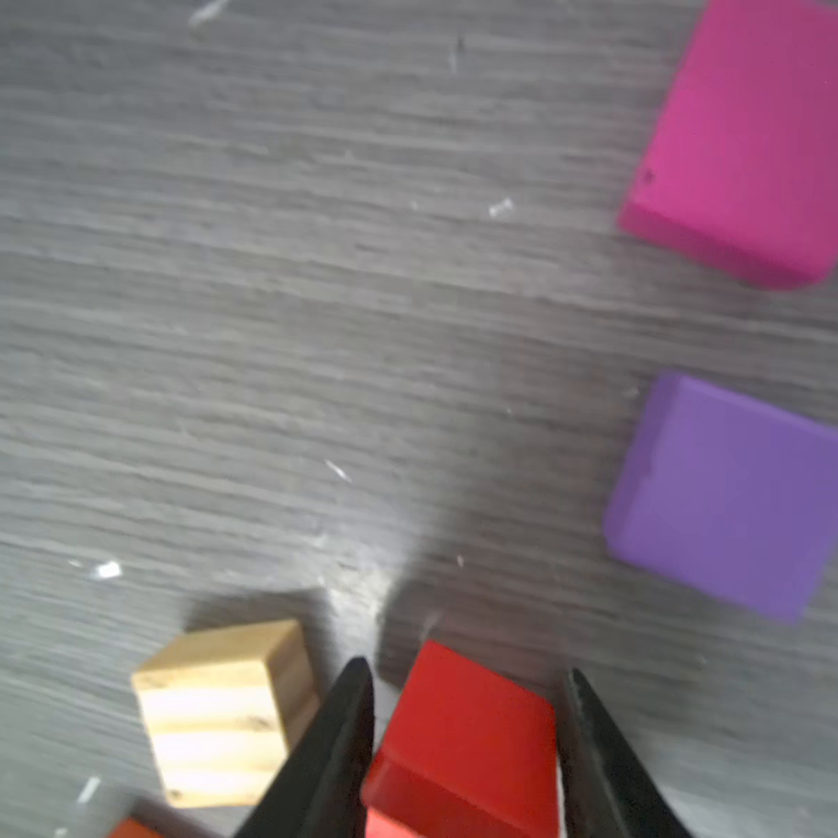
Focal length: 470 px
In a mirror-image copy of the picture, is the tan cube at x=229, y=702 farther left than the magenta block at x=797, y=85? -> no
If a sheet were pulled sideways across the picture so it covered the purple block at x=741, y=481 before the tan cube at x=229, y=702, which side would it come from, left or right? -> right
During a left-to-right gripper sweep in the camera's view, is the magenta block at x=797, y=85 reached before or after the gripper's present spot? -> after
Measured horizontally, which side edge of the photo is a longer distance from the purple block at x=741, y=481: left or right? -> left
